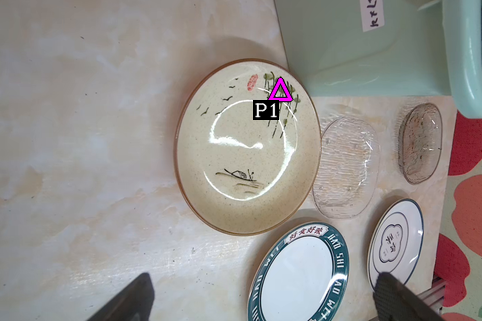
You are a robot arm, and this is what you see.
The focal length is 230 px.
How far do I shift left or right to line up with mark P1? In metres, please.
Right by 0.022 meters.
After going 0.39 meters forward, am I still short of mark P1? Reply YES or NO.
NO.
